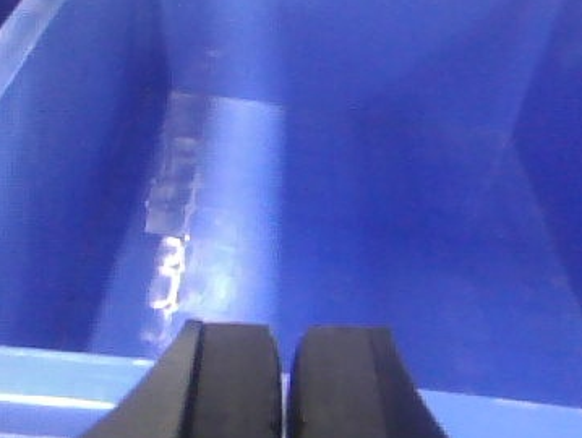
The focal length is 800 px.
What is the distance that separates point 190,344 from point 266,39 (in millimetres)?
535

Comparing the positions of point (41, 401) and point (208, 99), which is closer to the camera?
point (41, 401)

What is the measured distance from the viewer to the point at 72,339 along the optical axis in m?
0.419

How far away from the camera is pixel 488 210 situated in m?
0.579

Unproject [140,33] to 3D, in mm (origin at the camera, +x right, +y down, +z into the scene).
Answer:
(-111, -137, 582)

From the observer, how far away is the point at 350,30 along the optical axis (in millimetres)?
619

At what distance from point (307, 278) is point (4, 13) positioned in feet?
0.783

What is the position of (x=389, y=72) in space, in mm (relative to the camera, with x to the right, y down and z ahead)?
(79, -117, 637)

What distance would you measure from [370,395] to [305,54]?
54.9 cm

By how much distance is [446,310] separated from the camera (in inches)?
19.17

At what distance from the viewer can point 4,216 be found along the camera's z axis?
32.3 cm

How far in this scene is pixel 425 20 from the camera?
614 millimetres

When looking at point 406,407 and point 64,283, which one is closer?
point 406,407

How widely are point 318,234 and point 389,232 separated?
1.97 inches

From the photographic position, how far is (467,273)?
0.519 m

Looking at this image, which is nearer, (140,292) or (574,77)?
(140,292)

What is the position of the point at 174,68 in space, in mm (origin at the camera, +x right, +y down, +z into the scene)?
(-94, -121, 639)

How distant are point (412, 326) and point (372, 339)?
361mm

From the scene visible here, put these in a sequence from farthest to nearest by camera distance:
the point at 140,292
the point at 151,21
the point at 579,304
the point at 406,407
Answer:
the point at 151,21
the point at 579,304
the point at 140,292
the point at 406,407

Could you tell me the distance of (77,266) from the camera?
451 millimetres

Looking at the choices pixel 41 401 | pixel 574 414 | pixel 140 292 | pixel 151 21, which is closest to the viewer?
pixel 41 401

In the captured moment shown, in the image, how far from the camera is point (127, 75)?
0.547 metres

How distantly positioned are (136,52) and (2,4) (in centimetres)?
12.9
